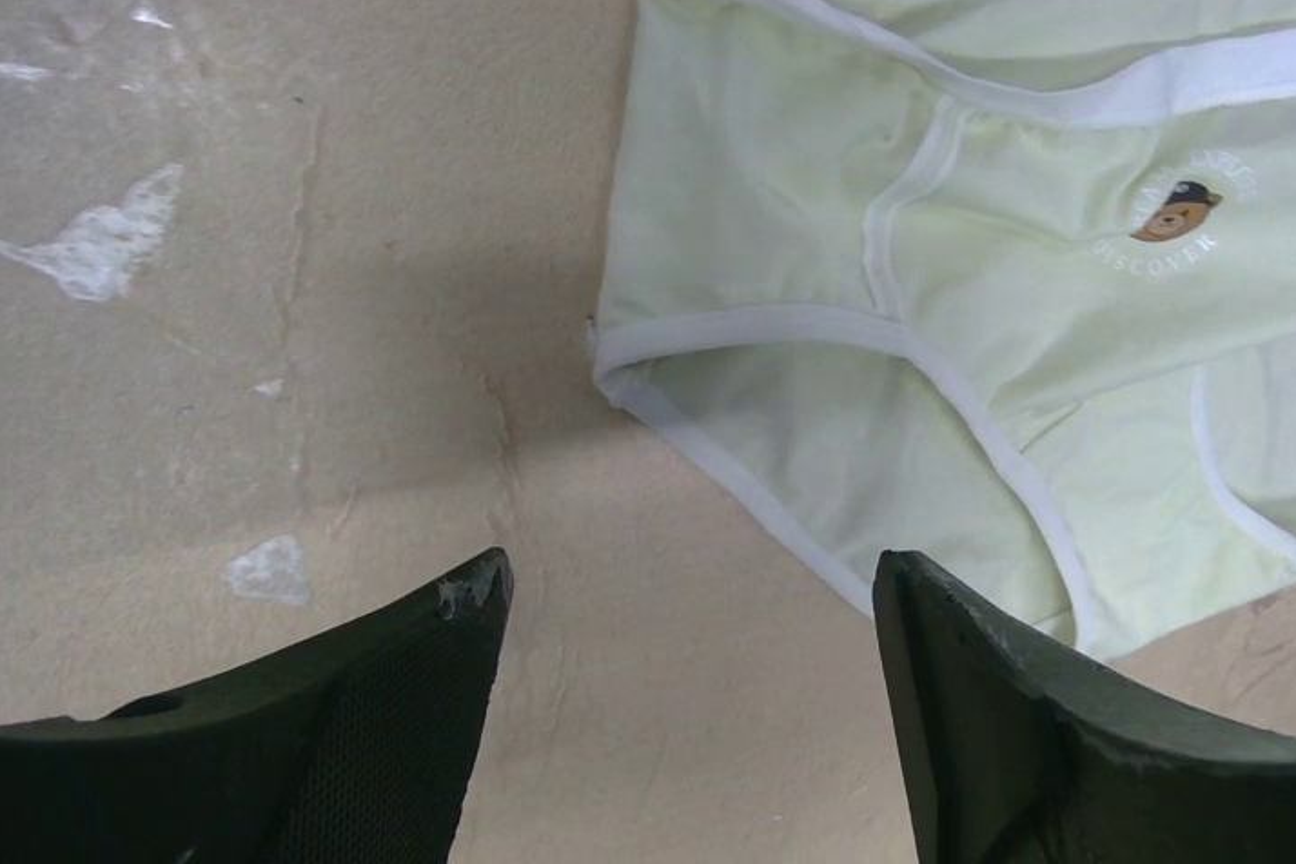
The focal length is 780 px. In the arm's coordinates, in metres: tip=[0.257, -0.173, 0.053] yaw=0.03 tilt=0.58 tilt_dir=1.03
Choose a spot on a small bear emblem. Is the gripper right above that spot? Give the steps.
Small bear emblem: pixel (1189, 202)
Spot straight below the gripper: (654, 479)
Gap right in the image ≈ 0.149 m
Gap up in the image ≈ 0.063 m
Image right, in the arm's axes = (cos(yaw), sin(yaw)) = (cos(0.03), sin(0.03)) = (1.000, 0.030)
Image up, in the arm's axes = (-sin(yaw), cos(yaw)) = (-0.030, 1.000)
Move = gap right * image right + gap up * image up = 0.149 * (1.000, 0.030) + 0.063 * (-0.030, 1.000) = (0.147, 0.067) m
Target = tip + move = (0.257, -0.173) + (0.147, 0.067) = (0.404, -0.106) m
Length of the move = sqrt(0.147^2 + 0.067^2) = 0.162 m
Lined up (within 0.02 m)? 0.162 >= 0.02, so no
